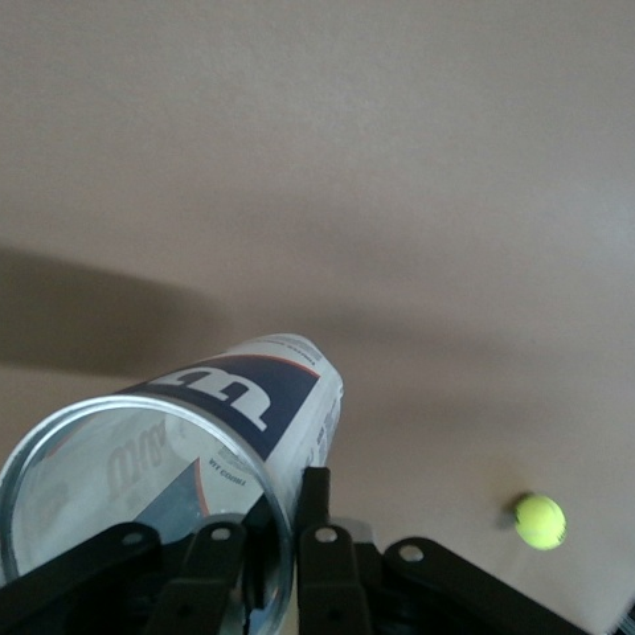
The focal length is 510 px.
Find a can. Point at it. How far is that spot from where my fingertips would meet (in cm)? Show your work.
Where the fingertips would meet: at (298, 517), depth ≈ 16.4 cm
Can: at (184, 449), depth ≈ 20.2 cm
Ahead = object depth - fingertip depth = 20.2 - 16.4 = 3.8 cm
Right of the fingertips ≈ -4.8 cm
Down from the fingertips ≈ -1.2 cm
Total distance = √(ahead² + right² + down²) = √(3.8² + (-4.8)² + (-1.2)²) = 6.2 cm
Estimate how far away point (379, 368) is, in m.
0.499
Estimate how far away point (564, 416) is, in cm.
69.1
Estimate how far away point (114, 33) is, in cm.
29.2
